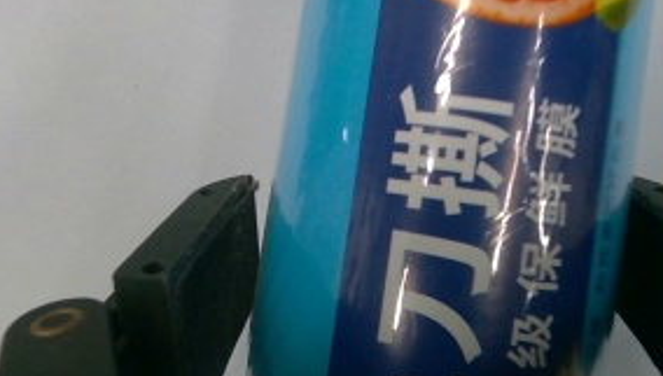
**Question:** Tell me the distance from the camera to the roll at [454, 223]. In centimetres, please.
**Answer:** 5.9

**Question:** Is the camera closer to pixel [176, 45] than to pixel [638, 232]?
**Answer:** no

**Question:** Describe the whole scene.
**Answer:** A shiny blue package with large white Chinese characters and part of a citrus fruit picture sits between two black gripper fingers. Its label is light blue on the left and dark navy across the middle. The background is a plain, pale grey surface.

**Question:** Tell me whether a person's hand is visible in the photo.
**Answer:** No, there isn't one.

**Question:** From where this photo was taken, how far away is pixel [524, 309], in centimetres?
**Answer:** 5.9

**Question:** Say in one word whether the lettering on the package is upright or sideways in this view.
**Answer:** Sideways

